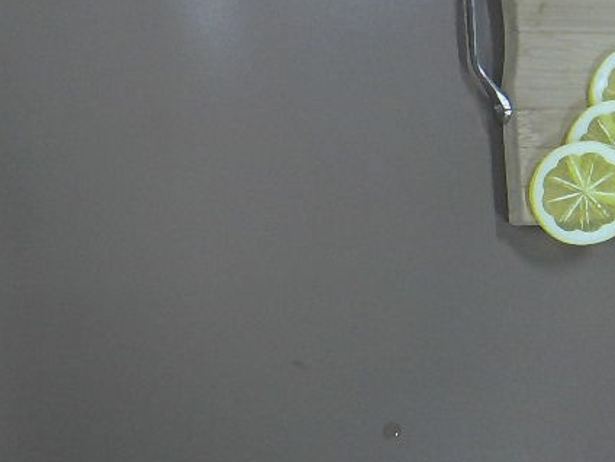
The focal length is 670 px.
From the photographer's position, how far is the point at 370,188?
1.274 feet

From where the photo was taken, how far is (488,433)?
388 millimetres

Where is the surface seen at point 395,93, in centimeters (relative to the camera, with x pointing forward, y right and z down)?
(39.7, 5.0, -7.9)

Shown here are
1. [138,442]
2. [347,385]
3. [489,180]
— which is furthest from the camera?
[489,180]

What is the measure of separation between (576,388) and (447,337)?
3.23 inches

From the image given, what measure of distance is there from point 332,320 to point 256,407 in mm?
64

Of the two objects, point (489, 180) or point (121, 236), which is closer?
point (121, 236)

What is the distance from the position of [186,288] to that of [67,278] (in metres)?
0.06

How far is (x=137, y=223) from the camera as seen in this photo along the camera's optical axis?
0.36 m

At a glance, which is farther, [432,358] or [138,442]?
[432,358]

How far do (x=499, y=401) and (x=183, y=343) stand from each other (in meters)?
0.18

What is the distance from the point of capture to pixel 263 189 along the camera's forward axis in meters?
0.38

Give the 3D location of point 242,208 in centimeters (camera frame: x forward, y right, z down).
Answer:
(37.3, -3.6, -1.2)

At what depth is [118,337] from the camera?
0.35 metres

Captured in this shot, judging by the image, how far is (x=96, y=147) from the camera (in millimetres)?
361

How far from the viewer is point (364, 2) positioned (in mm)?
399

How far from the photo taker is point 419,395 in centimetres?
38.2

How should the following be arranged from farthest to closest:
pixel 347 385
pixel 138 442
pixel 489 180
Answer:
pixel 489 180
pixel 347 385
pixel 138 442

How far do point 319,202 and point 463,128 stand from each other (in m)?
0.10

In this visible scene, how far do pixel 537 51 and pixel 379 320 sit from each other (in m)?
0.18

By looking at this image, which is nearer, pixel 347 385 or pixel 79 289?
pixel 79 289

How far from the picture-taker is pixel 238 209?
0.37 m

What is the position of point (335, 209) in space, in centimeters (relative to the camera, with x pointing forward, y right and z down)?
(38.3, 1.6, -1.2)
